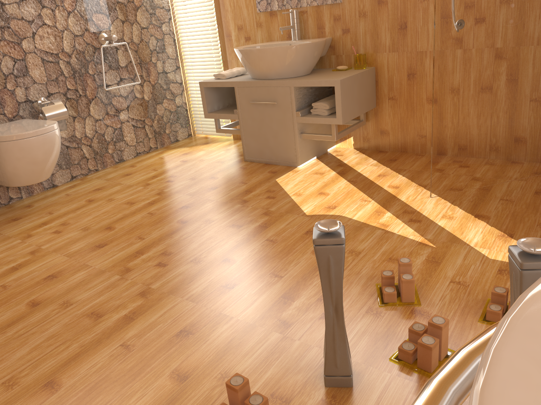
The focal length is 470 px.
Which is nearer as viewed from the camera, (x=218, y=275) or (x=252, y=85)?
(x=218, y=275)

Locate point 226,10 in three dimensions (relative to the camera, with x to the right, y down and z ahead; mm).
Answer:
(-339, -1482, 3605)

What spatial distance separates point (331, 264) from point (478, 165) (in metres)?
1.56

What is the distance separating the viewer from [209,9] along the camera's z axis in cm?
369

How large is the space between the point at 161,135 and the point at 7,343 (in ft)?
8.43

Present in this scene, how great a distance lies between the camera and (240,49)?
9.97 feet

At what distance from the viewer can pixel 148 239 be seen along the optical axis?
2320mm

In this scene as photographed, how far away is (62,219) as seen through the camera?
271 centimetres

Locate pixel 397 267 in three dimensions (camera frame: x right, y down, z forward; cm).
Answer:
(49, 26, 183)

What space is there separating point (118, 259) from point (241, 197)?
834 millimetres

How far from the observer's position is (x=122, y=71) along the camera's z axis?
3.58 metres

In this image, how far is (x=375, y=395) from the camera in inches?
49.2

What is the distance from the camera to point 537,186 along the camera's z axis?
7.90ft

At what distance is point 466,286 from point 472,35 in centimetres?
116

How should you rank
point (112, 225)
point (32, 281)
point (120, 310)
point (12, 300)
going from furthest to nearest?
1. point (112, 225)
2. point (32, 281)
3. point (12, 300)
4. point (120, 310)

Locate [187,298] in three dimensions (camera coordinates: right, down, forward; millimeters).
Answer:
(-316, 366, 1790)

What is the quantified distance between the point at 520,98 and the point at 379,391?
1.72 m

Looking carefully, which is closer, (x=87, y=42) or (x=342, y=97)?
(x=342, y=97)

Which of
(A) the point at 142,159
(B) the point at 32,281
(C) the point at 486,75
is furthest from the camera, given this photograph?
(A) the point at 142,159

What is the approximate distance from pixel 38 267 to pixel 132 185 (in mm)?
1078

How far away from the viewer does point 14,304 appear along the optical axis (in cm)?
189

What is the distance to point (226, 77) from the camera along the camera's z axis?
131 inches

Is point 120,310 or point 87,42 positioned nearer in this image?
point 120,310
